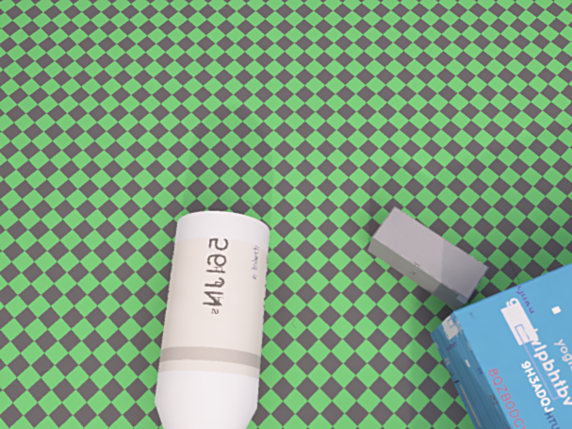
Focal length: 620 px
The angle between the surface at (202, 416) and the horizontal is 26 degrees.
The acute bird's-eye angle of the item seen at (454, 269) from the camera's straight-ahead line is 50 degrees.
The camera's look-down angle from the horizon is 68 degrees.
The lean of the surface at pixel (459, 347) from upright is 0 degrees.
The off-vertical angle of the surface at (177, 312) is 51 degrees.
